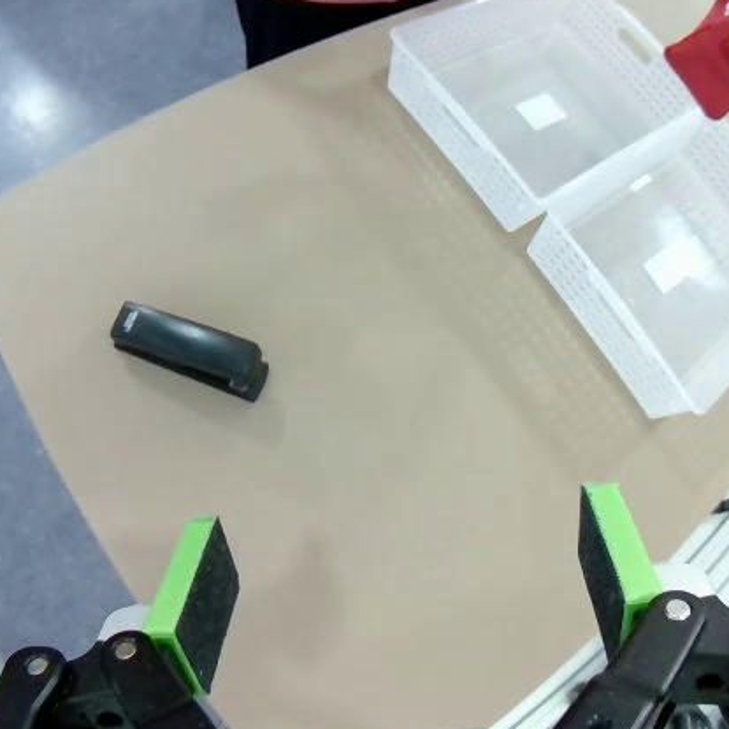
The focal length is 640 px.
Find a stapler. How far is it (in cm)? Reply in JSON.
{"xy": [190, 350], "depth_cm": 43.4}
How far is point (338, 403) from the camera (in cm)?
49.3
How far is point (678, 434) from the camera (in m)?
0.53
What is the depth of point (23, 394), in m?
0.45
